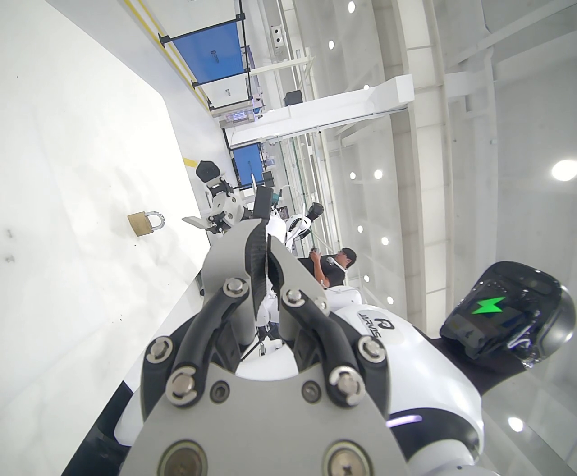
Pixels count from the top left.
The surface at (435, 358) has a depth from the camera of 0.3 m.
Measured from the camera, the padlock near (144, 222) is 0.4 m away.
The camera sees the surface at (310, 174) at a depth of 5.9 m.
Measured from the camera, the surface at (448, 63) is 2.7 m away.
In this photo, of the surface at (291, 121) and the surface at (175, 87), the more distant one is the surface at (291, 121).
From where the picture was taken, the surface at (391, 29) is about 3.1 m away.
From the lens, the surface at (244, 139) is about 4.4 m away.
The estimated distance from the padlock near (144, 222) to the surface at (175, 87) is 3.5 m.
